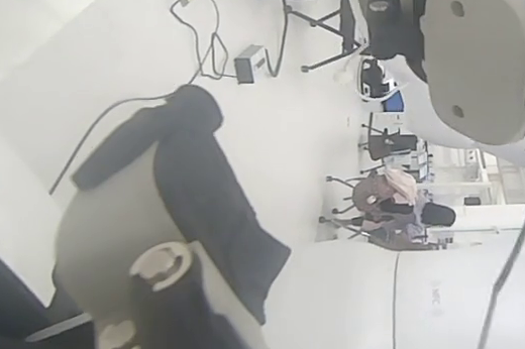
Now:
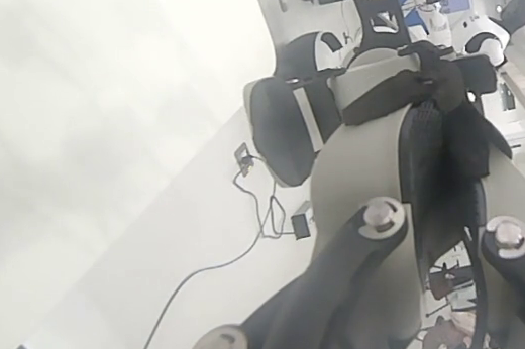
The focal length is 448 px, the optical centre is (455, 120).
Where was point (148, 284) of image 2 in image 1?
[66, 107]
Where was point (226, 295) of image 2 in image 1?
hidden
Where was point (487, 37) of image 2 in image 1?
out of view
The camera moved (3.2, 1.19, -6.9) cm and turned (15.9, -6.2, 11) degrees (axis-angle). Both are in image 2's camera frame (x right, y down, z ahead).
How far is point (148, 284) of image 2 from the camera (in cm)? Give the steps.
Match in image 1: (66, 107)
Lens distortion: small
Corrected for the turn = (66, 107) rotated by (-15.9, 6.2, -11) degrees = (143, 298)
Parallax in y = 298 - 284 = 14 px
Pixels from centre = 298 - 120 = 178 px
Depth = (focal length · move down - pixels from centre · move ahead) / parallax = (448 · 1.19 - 178 · (-6.9)) / 14 = (533.12 - (-1228.2)) / 14 = 1761.32 / 14 = 125.8 cm
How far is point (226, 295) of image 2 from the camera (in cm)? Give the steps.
Match in image 1: hidden, so can't triangulate
Depth ≈ 162.1 cm
